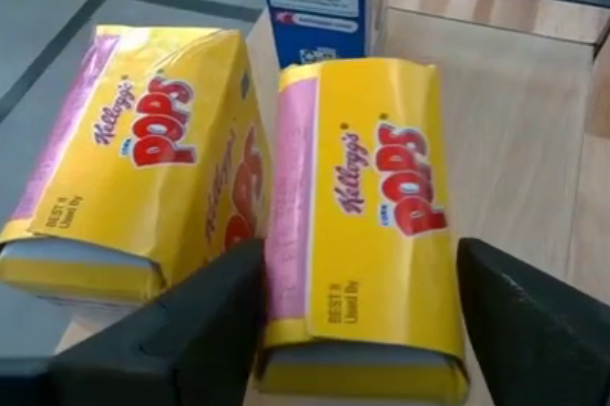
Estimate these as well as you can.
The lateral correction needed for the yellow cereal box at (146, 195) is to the left.
